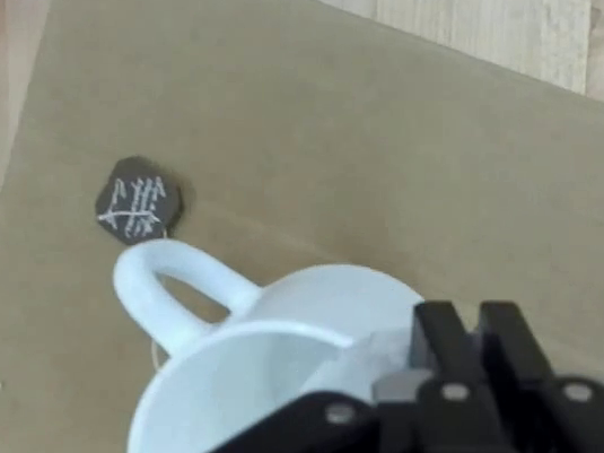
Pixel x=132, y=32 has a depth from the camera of 28.1cm.
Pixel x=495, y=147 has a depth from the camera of 26.0cm.
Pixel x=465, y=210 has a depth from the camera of 26.4cm.
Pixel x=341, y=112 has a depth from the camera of 26.8cm.
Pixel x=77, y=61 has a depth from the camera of 28.7cm.
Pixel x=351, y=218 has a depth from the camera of 27.1cm.
